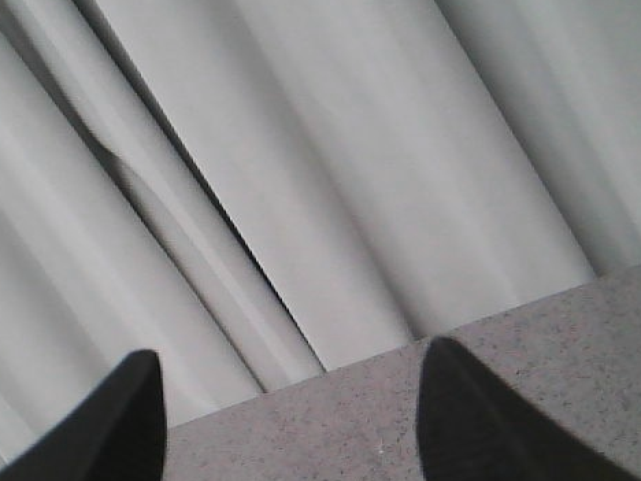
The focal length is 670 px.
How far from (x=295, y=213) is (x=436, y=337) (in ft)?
0.556

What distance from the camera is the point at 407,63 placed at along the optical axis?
0.526 m

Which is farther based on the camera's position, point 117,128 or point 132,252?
point 132,252

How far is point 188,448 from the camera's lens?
66.8cm

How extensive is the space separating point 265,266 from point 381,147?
15.4 cm

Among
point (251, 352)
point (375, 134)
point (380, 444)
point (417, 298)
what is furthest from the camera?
point (251, 352)

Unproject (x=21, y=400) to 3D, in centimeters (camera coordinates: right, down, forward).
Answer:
(-33.7, 18.0, 75.5)

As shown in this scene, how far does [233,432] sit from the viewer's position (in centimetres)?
65.0

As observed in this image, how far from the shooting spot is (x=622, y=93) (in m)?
0.502

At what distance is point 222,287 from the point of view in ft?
2.154

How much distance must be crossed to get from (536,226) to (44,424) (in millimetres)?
579

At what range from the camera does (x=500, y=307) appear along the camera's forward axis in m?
0.596

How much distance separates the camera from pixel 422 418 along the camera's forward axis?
0.376 ft

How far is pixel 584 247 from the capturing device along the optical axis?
570 millimetres

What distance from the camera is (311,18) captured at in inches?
21.90

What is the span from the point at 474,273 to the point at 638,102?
7.45 inches

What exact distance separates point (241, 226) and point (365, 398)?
0.185 metres

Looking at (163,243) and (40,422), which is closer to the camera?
(163,243)

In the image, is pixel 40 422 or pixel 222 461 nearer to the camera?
pixel 222 461

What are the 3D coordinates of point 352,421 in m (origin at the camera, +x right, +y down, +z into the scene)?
(0.026, 0.148, 0.559)

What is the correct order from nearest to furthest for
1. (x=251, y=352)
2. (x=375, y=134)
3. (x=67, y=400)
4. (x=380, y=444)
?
(x=380, y=444)
(x=375, y=134)
(x=251, y=352)
(x=67, y=400)

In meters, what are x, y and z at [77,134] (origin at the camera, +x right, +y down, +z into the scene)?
(-0.237, -0.103, 0.643)

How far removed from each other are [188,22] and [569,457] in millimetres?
535
